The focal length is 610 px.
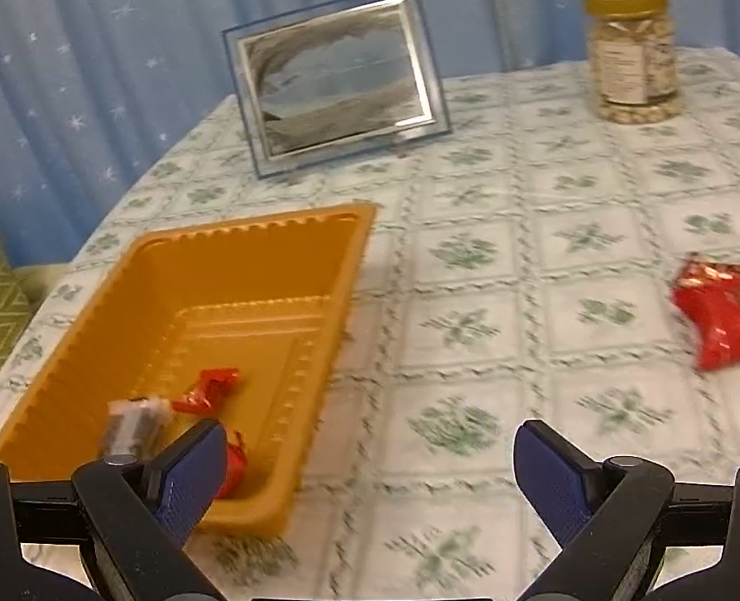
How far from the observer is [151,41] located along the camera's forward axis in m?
0.899

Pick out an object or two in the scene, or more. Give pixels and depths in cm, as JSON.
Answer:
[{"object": "orange tray", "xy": [340, 281], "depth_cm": 38.3}, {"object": "red packet", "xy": [718, 319], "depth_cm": 32.6}]

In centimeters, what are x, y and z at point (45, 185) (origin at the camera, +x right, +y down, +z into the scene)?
(-67.6, -23.6, 114.8)

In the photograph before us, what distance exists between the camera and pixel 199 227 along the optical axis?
49.4cm

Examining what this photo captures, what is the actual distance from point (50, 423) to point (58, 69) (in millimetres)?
801

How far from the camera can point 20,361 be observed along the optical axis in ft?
1.691

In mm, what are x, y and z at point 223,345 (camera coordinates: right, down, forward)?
(-113, 35, 467)

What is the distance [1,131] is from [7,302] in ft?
1.236

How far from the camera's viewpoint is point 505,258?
1.536ft

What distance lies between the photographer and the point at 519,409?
1.149 feet

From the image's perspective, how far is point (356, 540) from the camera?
12.08 inches

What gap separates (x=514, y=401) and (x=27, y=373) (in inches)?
16.54

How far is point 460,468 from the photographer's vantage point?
329mm

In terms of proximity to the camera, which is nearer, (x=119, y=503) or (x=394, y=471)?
(x=119, y=503)

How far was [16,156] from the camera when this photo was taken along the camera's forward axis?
1098mm

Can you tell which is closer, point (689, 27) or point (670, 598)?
point (670, 598)

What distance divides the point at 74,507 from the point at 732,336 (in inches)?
13.62

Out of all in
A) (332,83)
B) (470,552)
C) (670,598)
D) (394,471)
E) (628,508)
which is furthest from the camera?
(332,83)
